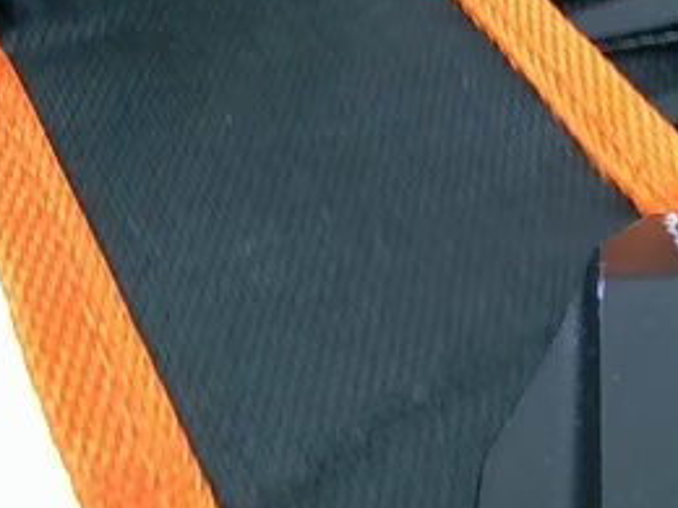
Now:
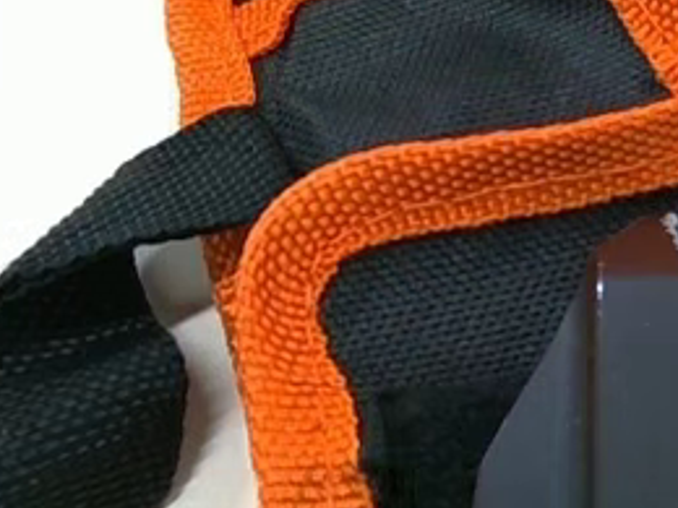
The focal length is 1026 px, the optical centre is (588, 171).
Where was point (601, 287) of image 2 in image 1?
on the gripper
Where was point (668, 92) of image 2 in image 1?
hidden
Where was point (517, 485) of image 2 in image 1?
on the gripper
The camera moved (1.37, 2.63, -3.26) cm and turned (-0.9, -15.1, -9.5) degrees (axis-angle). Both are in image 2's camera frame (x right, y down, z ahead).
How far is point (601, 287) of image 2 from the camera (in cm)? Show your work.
In image 1: it moves with the camera, so can't triangulate
Estimated depth ~ 7.9 cm
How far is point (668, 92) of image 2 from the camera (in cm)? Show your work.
In image 1: hidden, so can't triangulate
Estimated depth ~ 12.8 cm
